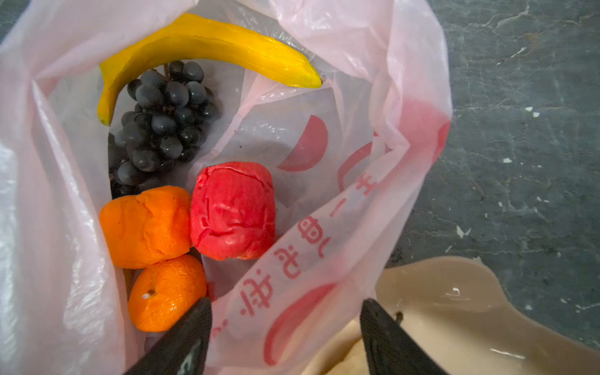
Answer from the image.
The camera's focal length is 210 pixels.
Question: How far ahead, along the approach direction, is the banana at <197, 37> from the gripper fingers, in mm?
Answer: Projected onto the approach axis, the distance from the fingertips to the banana at <197, 37> comes to 128 millimetres.

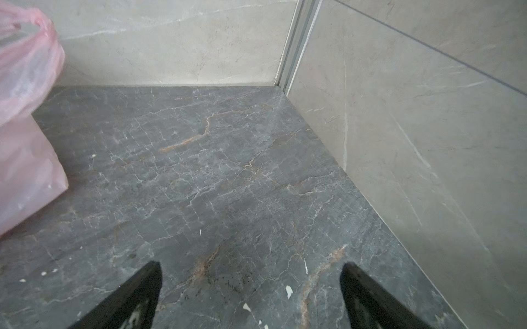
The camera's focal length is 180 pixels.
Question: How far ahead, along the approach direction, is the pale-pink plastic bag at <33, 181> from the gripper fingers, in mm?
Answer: Projected onto the approach axis, the distance from the fingertips to the pale-pink plastic bag at <33, 181> comes to 80 millimetres.

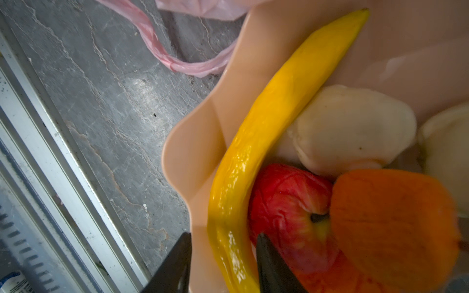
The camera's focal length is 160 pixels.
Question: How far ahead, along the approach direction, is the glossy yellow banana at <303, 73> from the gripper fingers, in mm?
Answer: Projected onto the approach axis, the distance from the fingertips to the glossy yellow banana at <303, 73> comes to 38 millimetres.

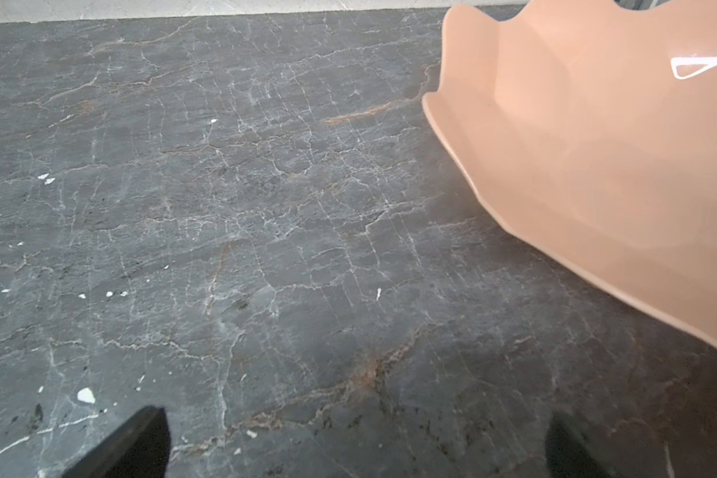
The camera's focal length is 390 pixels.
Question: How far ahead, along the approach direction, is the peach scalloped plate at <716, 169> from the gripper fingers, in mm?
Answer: Projected onto the approach axis, the distance from the fingertips to the peach scalloped plate at <716, 169> comes to 147 millimetres.

